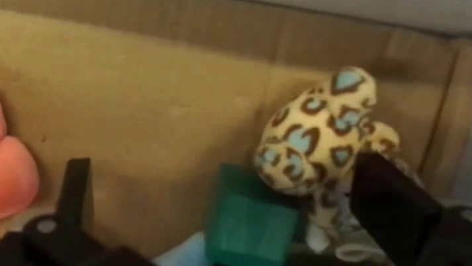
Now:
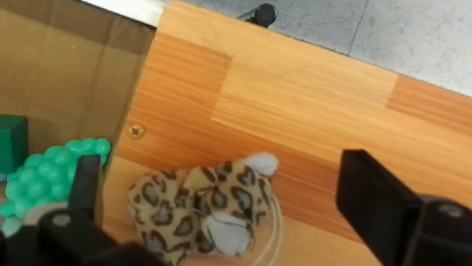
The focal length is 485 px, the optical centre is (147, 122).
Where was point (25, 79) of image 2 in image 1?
[241, 151]
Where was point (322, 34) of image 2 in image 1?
hidden
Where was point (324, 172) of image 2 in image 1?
out of view
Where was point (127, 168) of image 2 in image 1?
out of view
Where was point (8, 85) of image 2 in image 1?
[212, 163]
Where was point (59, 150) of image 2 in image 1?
hidden
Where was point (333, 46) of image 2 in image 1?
hidden
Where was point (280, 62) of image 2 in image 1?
out of view
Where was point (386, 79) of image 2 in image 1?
out of view
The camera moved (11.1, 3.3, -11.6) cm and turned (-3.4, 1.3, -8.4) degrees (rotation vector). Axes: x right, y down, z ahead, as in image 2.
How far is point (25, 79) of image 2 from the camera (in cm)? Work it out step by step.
Same point in image 1: (241, 151)
Lens distortion: small
Corrected for the turn = (241, 151) rotated by (3.4, -1.3, 8.4) degrees = (226, 135)
Disparity in x = 226 - 25 = 201 px
Pixels from centre = 226 - 147 = 79 px
Depth = (focal length · move right - pixels from centre · move ahead) / disparity = (485 · 11.1 - 79 · (-11.6)) / 201 = (5383.5 - (-916.4)) / 201 = 6299.9 / 201 = 31.3 cm
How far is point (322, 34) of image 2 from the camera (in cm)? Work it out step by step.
Same point in image 1: hidden, so can't triangulate
Estimated depth ≈ 73.8 cm
